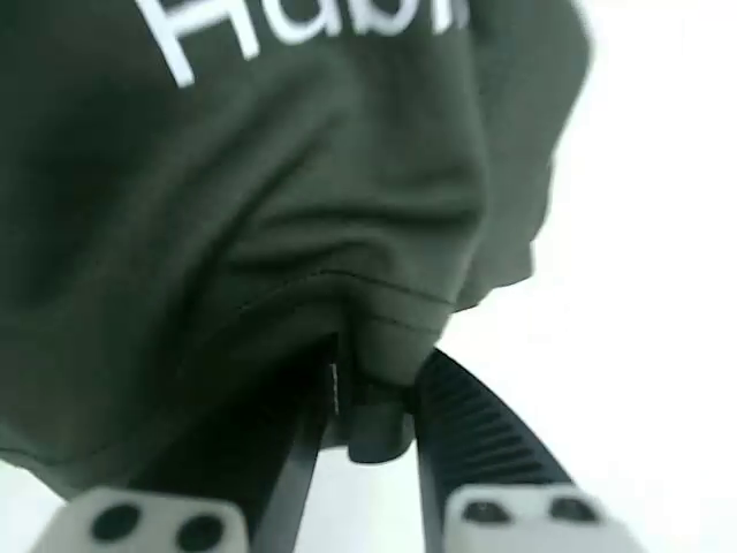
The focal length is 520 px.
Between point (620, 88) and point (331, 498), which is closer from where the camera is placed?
point (620, 88)

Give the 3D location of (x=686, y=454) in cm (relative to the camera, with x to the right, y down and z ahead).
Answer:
(10.9, 6.2, 17.6)

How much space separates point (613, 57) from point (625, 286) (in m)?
0.06

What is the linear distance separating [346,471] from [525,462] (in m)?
0.10

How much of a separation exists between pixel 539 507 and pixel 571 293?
0.302 feet

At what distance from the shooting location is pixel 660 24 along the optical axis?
12.8cm

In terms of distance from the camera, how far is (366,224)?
0.394 feet

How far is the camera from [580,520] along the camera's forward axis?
0.07 meters

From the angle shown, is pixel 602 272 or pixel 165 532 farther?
pixel 602 272

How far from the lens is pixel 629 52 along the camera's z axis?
13.0cm

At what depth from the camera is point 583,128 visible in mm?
137

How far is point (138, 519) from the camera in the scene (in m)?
0.07

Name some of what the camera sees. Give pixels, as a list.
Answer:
- dark green shirt (232, 207)

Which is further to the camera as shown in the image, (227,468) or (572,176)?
(572,176)

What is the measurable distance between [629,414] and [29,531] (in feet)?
0.67

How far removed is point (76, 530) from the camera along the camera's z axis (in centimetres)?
6.9

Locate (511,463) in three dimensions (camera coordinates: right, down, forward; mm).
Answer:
(26, 33, 90)

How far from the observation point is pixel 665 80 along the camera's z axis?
0.13 meters
